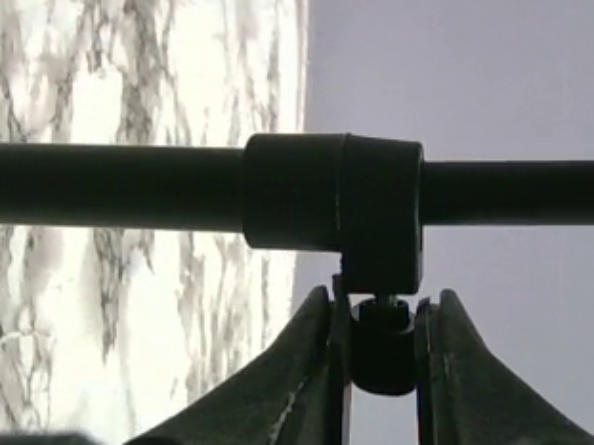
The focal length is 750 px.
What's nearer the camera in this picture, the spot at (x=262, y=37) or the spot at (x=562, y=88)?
The spot at (x=262, y=37).
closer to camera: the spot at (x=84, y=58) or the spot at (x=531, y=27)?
The spot at (x=84, y=58).
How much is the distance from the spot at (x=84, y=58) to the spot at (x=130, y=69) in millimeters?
Around 40 millimetres.
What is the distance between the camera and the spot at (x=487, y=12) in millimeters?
Around 672 millimetres.
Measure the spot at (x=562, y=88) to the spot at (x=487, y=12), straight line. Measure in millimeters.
Around 99 millimetres.
